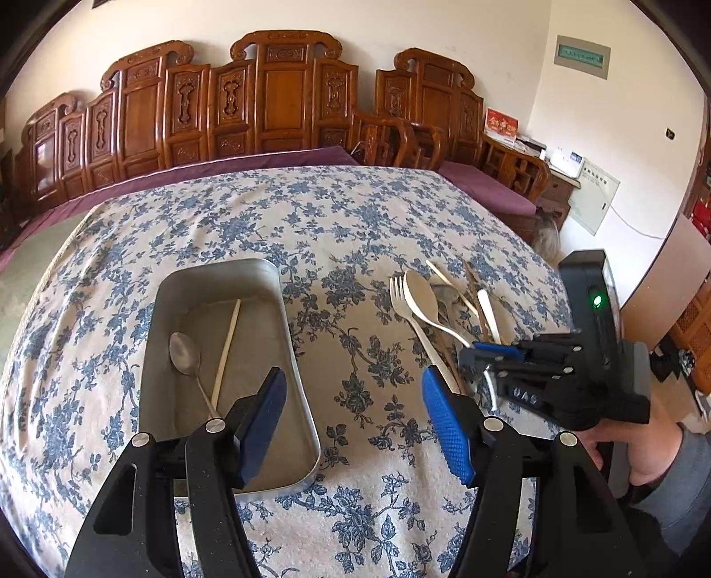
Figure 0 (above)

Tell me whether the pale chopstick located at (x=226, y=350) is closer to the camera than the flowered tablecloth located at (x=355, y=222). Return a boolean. true
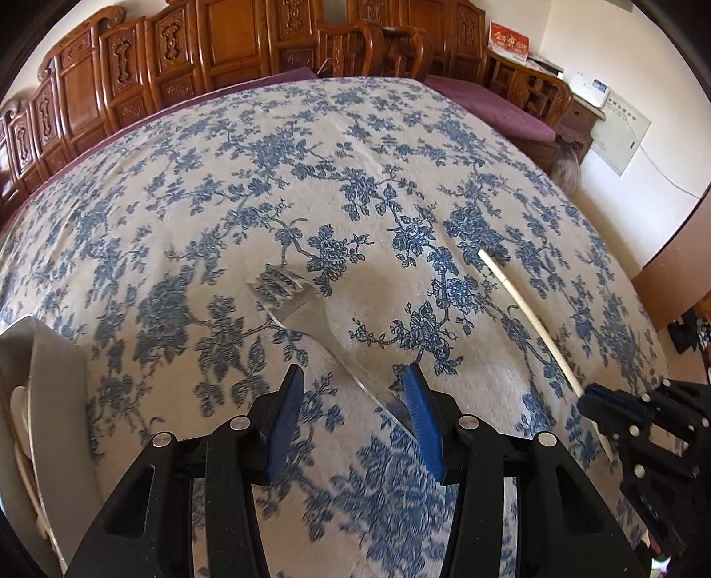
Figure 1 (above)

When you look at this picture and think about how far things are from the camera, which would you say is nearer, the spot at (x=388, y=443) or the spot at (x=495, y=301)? the spot at (x=388, y=443)
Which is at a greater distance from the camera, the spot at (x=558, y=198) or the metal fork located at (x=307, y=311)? the spot at (x=558, y=198)
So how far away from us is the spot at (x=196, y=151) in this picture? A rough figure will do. 24 centimeters
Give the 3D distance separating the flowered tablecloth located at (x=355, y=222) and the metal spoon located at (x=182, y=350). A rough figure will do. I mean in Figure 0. 33 centimeters
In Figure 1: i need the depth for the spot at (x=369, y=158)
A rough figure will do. 23 centimeters
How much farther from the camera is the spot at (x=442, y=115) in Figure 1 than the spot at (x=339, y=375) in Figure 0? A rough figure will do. 8 centimeters
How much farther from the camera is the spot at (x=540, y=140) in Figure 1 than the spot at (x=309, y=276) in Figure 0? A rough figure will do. 33 centimeters
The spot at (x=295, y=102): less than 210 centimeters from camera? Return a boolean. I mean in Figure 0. true
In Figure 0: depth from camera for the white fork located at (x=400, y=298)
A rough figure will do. 31 centimeters
